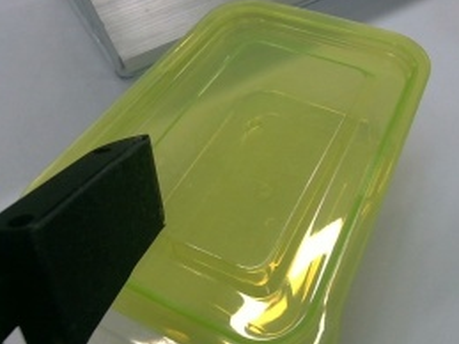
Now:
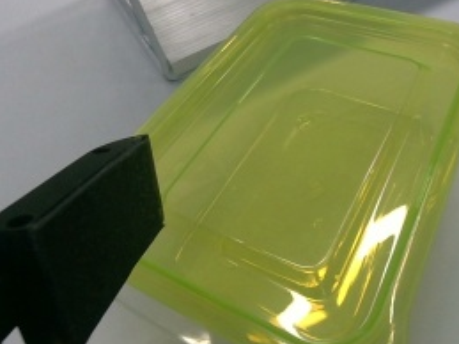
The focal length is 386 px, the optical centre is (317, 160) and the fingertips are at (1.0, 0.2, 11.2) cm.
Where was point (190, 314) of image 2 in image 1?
[140, 319]
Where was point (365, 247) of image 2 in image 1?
[307, 246]
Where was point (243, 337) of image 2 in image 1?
[190, 338]
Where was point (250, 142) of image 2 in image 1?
[203, 143]
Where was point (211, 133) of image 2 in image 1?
[164, 133]
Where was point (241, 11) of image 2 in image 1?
[197, 10]
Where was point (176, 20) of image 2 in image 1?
[130, 15]
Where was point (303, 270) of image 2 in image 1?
[247, 270]
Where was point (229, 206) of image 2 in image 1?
[181, 208]
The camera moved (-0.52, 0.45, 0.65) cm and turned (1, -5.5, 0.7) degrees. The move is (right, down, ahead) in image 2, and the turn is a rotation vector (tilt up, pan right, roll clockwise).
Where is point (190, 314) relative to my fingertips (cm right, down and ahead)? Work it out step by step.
Match in image 1: (140, 319)
Lens distortion: small
Corrected for the turn = (140, 319) rotated by (-1, 5.5, -0.7) degrees = (184, 323)
Shift in y = 323 - 314 = 9 px, too small to triangulate
Estimated depth ≈ 14.0 cm
Right of the camera = (x - centre x) × depth / focal length = (190 - 317) × 14.0 / 386 = -4.6 cm
Down from the camera = (y - centre y) × depth / focal length = (314 - 160) × 14.0 / 386 = 5.6 cm
Offset = (right, down, depth) - fingertips = (-4.6, 5.6, 14.0) - (1.0, 0.2, 11.2) = (-5.6, 5.4, 2.8) cm
If I closed now, would that point be between the fingertips? no
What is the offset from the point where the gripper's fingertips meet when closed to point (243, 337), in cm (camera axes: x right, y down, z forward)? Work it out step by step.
Match in image 1: (190, 338)
Lens distortion: small, but the parallax is too slight for a reliable depth
Estimated depth ≈ 12.1 cm
Right of the camera = (x - centre x) × depth / focal length = (243 - 317) × 12.1 / 386 = -2.3 cm
Down from the camera = (y - centre y) × depth / focal length = (337 - 160) × 12.1 / 386 = 5.5 cm
Offset = (right, down, depth) - fingertips = (-2.3, 5.5, 12.1) - (1.0, 0.2, 11.2) = (-3.3, 5.3, 0.9) cm
If I closed now, would that point be between the fingertips? no
